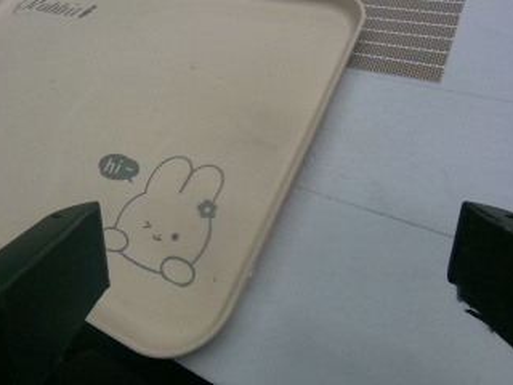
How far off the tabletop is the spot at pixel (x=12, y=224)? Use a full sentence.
Measured up from the tabletop, the spot at pixel (x=12, y=224) is at 0.0 in.
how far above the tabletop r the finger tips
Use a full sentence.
To bring its tips level with the tabletop, the hand must descend 2.9 in.
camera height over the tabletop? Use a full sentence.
The camera is 6.9 in above the tabletop.
